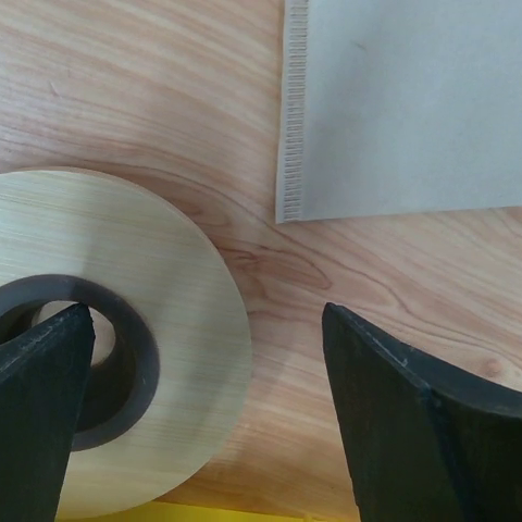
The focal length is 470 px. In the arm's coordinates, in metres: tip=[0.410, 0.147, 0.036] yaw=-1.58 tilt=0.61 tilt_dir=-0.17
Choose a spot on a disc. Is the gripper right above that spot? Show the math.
Disc: at (29, 236)
Going straight down, the gripper lands at: (191, 314)
Gap right in the image: about -0.044 m
Gap up in the image: about 0.029 m
Image right, in the arm's axes = (cos(yaw), sin(yaw)) = (cos(-1.58), sin(-1.58)) = (-0.009, -1.000)
Image up, in the arm's axes = (-sin(yaw), cos(yaw)) = (1.000, -0.009)
Move = gap right * image right + gap up * image up = -0.044 * (-0.009, -1.000) + 0.029 * (1.000, -0.009) = (0.029, 0.044) m
Goal = tip + move = (0.410, 0.147) + (0.029, 0.044) = (0.439, 0.191) m
Length of the move = sqrt(0.029^2 + 0.044^2) = 0.053 m
Lined up (within 0.02 m)? 0.053 >= 0.02, so no
